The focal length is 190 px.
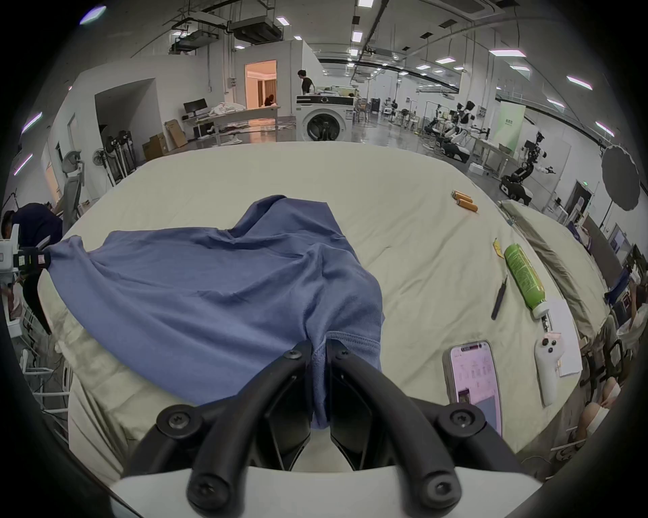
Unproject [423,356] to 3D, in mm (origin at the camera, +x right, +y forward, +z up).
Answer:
(123, 199, -120)

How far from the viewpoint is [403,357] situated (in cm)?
20.0

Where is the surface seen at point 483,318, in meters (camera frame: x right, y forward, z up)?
(0.253, 0.228, -0.093)

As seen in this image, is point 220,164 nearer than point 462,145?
Yes

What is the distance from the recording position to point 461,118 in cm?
288.1

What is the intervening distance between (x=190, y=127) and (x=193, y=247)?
6.714 metres

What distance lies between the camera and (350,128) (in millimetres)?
1693

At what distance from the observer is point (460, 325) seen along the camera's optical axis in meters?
0.223

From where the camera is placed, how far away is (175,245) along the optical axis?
0.233 metres

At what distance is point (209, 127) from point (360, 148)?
20.336 ft

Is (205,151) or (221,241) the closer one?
(221,241)

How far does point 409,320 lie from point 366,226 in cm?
20.0

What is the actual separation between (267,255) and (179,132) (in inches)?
248.07

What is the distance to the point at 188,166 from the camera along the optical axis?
0.665m

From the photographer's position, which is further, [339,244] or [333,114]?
[333,114]

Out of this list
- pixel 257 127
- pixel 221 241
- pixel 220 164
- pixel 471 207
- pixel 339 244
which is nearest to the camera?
pixel 221 241

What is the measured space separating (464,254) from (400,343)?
249 millimetres

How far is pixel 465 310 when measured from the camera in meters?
0.239

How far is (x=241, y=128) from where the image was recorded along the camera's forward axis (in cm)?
473.2

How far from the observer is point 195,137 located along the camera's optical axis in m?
4.206

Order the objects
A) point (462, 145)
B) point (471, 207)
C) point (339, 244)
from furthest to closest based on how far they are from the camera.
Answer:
point (462, 145) → point (471, 207) → point (339, 244)

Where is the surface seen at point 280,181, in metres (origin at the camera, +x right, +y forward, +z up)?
(-0.121, 0.500, 0.217)

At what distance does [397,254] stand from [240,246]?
254 millimetres
